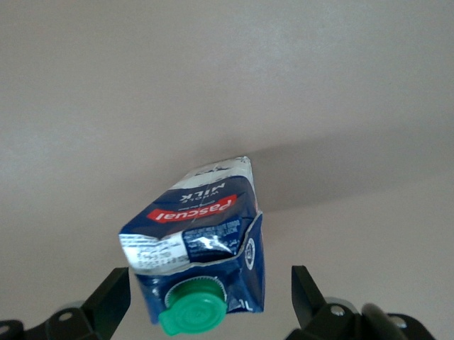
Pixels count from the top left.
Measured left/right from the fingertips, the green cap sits 0.6 cm to the left.
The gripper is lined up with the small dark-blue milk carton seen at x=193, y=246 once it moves 0.8 cm to the left and 2.4 cm up.
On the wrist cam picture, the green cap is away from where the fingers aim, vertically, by 1.1 cm down.
